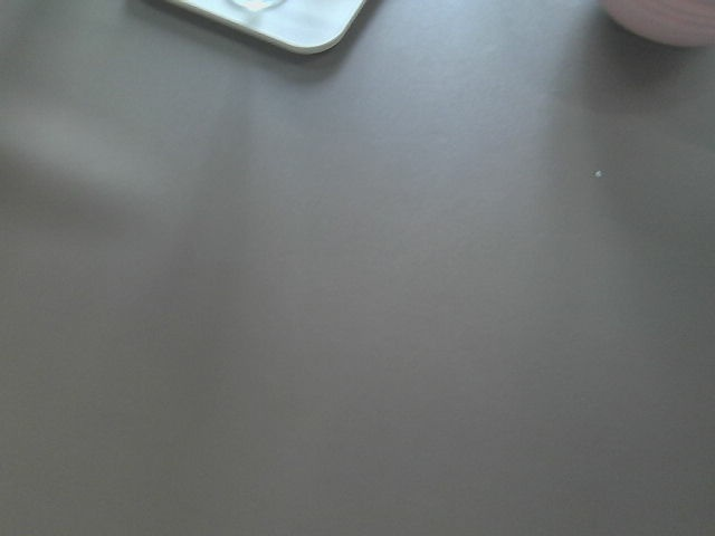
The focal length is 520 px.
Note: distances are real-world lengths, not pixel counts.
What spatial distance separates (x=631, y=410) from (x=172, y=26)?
450 mm

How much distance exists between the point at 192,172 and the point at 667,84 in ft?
1.25

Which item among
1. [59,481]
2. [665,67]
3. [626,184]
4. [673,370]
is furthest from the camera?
[665,67]

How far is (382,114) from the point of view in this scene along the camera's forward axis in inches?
15.94

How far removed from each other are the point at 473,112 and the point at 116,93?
27.9 centimetres

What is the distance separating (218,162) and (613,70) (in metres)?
0.32

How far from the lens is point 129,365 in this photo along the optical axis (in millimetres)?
344

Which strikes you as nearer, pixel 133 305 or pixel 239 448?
pixel 239 448

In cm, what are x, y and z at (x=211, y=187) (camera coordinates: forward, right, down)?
(38.4, -10.8, -6.2)

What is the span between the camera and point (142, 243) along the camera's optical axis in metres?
0.37

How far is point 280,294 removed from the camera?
360 millimetres

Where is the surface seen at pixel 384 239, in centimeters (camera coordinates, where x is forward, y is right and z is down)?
(37.3, 1.9, -2.3)

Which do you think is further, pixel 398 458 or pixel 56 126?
pixel 56 126

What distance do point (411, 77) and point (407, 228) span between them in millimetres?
130

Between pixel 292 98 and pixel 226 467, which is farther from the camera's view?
pixel 292 98

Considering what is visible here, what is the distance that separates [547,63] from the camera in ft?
1.38

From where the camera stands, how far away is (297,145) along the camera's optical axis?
0.40 m

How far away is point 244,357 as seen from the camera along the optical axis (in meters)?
0.35

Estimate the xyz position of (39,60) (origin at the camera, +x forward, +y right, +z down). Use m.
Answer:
(0.413, -0.254, -0.168)

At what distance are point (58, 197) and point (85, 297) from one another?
0.08 metres

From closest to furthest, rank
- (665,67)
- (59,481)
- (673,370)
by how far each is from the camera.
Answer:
(59,481), (673,370), (665,67)

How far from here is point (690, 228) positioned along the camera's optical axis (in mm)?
379

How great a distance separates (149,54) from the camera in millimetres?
417
